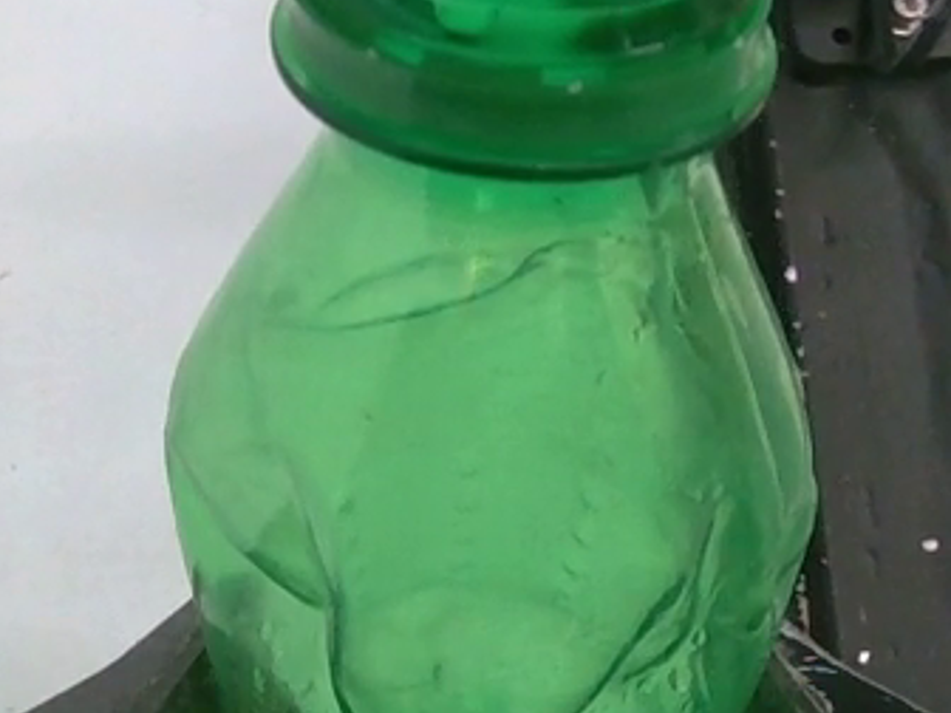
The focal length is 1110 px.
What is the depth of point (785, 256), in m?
0.34
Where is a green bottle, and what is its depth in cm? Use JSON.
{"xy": [491, 471], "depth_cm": 8.2}
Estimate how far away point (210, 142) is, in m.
0.35
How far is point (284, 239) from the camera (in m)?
0.09
